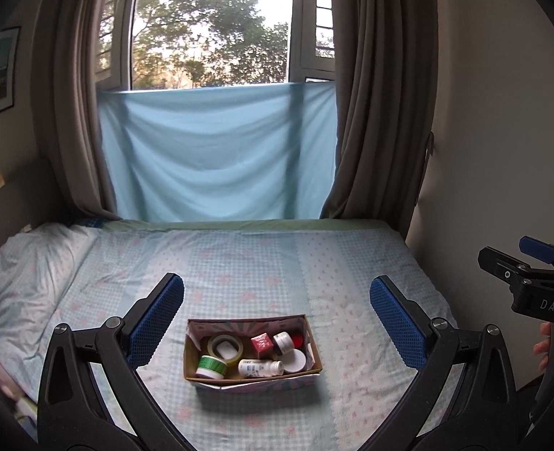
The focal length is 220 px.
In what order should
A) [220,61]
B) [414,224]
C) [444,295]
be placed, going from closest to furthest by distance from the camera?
[444,295] < [220,61] < [414,224]

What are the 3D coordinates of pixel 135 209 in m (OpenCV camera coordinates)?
(-0.885, -0.089, 1.170)

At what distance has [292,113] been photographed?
0.97 m

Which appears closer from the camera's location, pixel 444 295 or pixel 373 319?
pixel 373 319

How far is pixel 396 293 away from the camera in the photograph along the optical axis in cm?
9.3

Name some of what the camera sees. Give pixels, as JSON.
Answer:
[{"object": "cardboard box", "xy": [251, 377]}]

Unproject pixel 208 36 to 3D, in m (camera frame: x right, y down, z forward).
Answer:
(-0.348, -0.947, 0.768)

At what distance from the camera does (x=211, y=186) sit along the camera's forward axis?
1138mm

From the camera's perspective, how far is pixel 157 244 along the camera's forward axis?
888 millimetres

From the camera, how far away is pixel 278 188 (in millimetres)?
1186

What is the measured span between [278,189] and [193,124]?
0.57 meters

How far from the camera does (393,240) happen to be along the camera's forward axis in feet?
3.25

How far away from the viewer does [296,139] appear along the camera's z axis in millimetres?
1045

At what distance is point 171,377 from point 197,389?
8.0 centimetres

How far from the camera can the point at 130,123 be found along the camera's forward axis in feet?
2.94

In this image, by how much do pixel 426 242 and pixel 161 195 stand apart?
1.44 metres

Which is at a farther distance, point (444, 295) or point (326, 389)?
point (444, 295)

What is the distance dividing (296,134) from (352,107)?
32.7 centimetres
